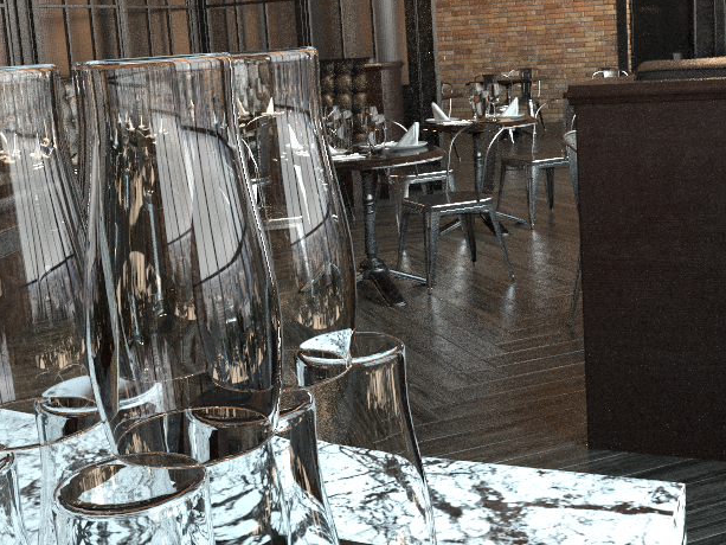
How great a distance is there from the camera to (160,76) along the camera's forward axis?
51cm

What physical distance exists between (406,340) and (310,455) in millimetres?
4086

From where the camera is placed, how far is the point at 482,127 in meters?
6.70

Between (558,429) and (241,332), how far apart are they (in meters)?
3.13

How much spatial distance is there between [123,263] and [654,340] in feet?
9.39

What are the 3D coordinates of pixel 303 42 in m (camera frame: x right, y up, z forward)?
(-0.54, 2.10, 9.47)

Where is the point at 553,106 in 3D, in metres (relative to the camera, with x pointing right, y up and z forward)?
(2.80, 2.44, 15.25)

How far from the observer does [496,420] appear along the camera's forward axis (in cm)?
368

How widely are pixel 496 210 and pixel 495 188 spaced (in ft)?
5.31

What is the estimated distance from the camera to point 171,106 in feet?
1.69

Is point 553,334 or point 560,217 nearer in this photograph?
point 553,334

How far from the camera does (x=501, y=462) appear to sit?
331 cm

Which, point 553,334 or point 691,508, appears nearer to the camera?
point 691,508

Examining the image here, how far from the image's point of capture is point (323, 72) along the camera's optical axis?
9.06 metres

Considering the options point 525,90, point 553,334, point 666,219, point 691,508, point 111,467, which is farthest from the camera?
point 525,90

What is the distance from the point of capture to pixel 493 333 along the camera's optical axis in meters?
4.72

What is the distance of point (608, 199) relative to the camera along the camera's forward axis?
3158mm

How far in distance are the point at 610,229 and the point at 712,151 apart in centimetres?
38

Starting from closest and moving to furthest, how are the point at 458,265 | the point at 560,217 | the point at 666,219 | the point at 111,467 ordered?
1. the point at 111,467
2. the point at 666,219
3. the point at 458,265
4. the point at 560,217

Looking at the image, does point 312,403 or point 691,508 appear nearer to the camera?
point 312,403

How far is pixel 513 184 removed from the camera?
9.29 meters

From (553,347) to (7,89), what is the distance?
13.2 feet

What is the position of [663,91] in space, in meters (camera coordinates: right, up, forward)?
(0.87, 0.52, 2.99)
